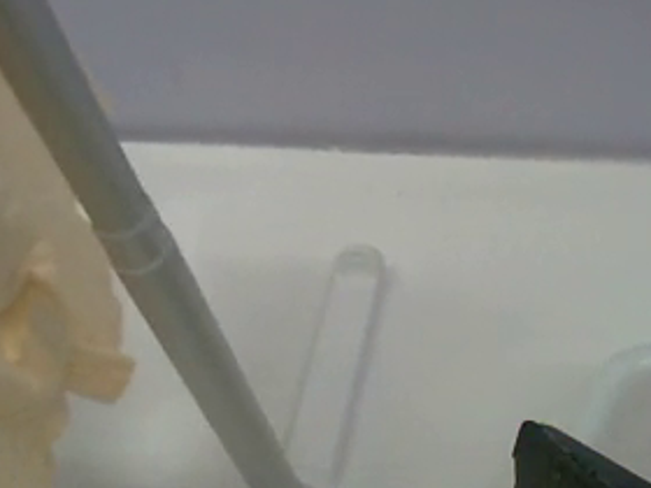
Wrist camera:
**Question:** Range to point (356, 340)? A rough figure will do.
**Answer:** Around 56 cm

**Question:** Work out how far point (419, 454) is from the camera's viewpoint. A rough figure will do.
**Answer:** Around 52 cm

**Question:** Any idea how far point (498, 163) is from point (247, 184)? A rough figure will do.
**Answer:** Around 18 cm

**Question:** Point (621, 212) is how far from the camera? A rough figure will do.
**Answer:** Around 61 cm

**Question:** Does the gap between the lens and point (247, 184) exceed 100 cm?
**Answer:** No

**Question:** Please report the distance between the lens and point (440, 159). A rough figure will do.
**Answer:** Around 67 cm

